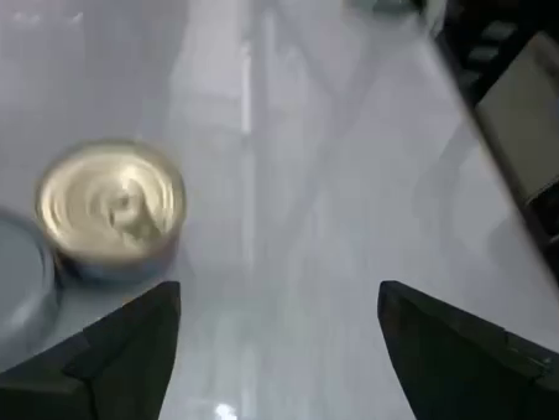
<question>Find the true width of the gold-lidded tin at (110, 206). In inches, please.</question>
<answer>3.1 inches.</answer>
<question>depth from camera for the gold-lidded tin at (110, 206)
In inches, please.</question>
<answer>8.7 inches.</answer>
